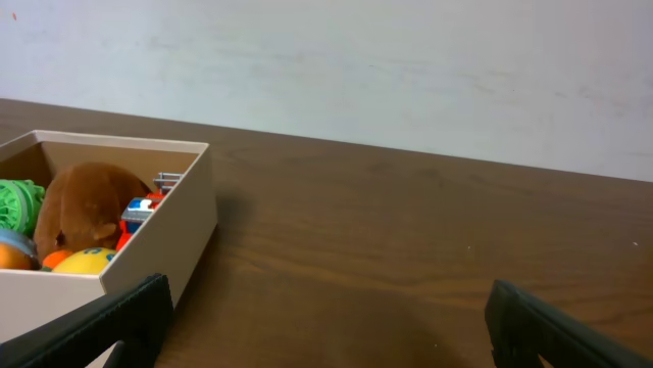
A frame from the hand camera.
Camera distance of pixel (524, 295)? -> It's about 7.9 centimetres away.
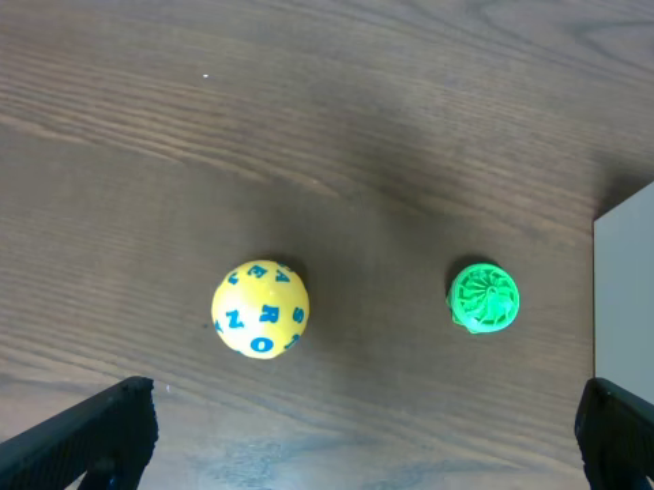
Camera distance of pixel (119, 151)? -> It's about 39.1 centimetres away.
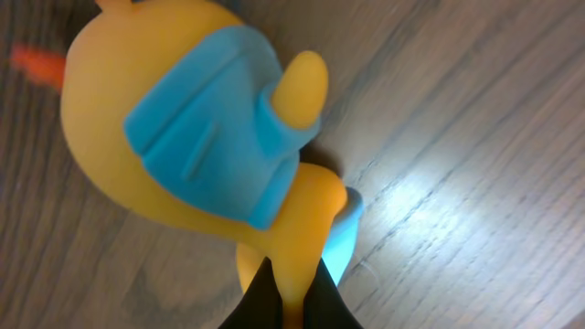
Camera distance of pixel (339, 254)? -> It's about 10.7 centimetres away.
